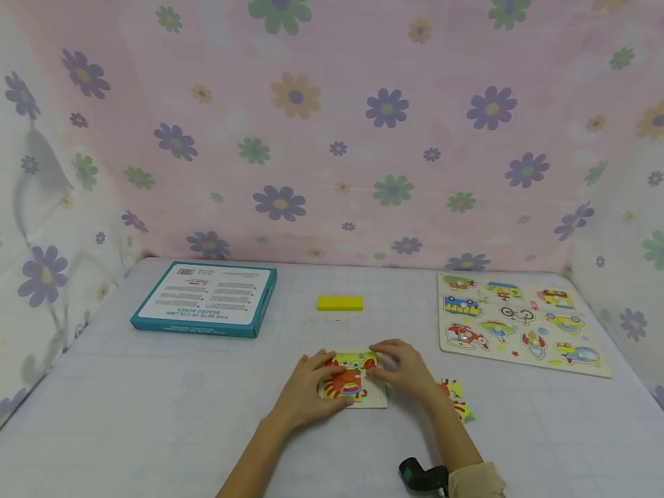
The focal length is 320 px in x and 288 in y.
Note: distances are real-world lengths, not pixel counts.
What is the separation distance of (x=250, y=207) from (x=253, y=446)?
428mm

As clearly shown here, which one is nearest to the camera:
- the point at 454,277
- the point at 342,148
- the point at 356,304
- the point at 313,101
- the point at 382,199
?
the point at 313,101

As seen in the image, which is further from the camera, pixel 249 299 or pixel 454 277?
pixel 454 277

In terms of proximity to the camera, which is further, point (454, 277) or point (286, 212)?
point (454, 277)

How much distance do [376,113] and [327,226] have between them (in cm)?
25.9

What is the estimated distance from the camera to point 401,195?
58.8 centimetres

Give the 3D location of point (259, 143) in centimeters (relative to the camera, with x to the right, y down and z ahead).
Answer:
(-11.4, -18.5, 52.4)

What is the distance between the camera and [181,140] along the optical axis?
0.546 m

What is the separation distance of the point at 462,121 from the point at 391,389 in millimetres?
480

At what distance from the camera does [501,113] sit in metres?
0.473

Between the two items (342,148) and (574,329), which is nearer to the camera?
(342,148)

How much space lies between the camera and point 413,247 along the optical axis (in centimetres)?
68.8

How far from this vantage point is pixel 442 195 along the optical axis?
1.917 ft

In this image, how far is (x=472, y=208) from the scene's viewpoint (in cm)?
60.3

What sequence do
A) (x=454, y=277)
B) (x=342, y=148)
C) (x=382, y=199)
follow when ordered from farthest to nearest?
(x=454, y=277), (x=382, y=199), (x=342, y=148)

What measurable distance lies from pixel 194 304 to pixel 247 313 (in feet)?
0.334

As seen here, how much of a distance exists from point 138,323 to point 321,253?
14.64 inches

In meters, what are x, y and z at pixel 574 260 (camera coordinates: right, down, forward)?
(0.542, 0.029, 0.694)

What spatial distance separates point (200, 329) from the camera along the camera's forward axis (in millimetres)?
600

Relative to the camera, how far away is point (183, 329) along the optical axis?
59.7 cm

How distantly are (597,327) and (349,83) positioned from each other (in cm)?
67.6

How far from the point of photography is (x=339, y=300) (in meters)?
0.649

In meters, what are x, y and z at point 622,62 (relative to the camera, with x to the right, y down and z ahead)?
(0.394, -0.280, 0.417)
